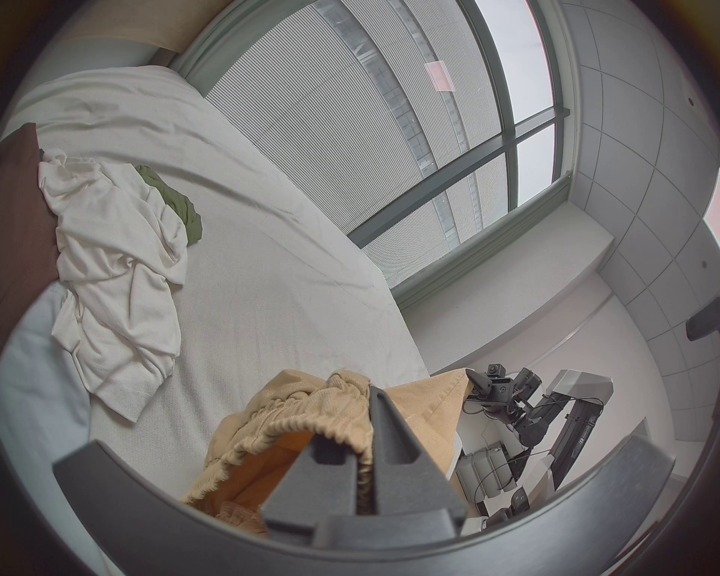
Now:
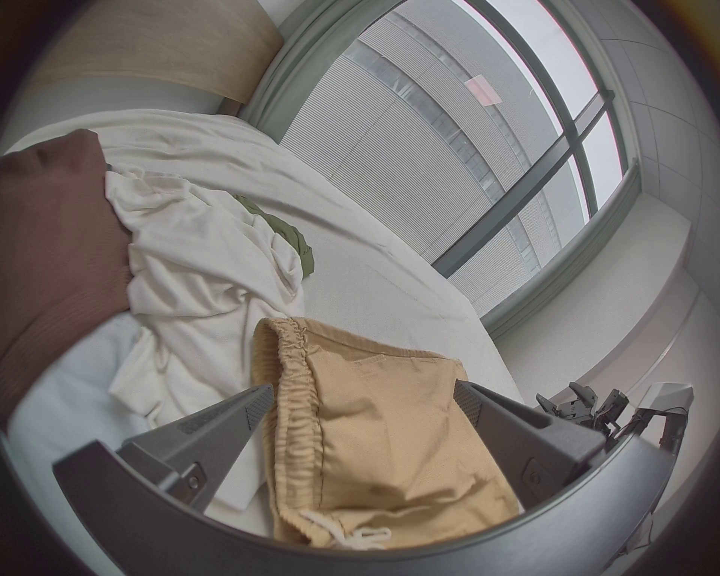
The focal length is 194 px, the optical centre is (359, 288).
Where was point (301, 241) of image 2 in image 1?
[190, 211]
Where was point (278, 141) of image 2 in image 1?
[204, 93]
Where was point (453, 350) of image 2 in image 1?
[344, 313]
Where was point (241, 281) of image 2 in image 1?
[129, 251]
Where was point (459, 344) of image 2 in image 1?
[353, 308]
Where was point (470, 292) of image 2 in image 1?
[384, 263]
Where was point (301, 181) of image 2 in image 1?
[214, 143]
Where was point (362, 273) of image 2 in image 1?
[254, 239]
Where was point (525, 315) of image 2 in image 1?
[435, 288]
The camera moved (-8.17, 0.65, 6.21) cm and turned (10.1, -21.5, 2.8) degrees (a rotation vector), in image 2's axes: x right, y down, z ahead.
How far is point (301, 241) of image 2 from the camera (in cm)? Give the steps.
Match in image 1: (190, 211)
Lens distortion: too large to triangulate
Estimated depth ≈ 27.2 cm
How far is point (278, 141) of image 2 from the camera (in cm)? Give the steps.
Match in image 1: (204, 93)
Lens distortion: too large to triangulate
Estimated depth ≈ 80.3 cm
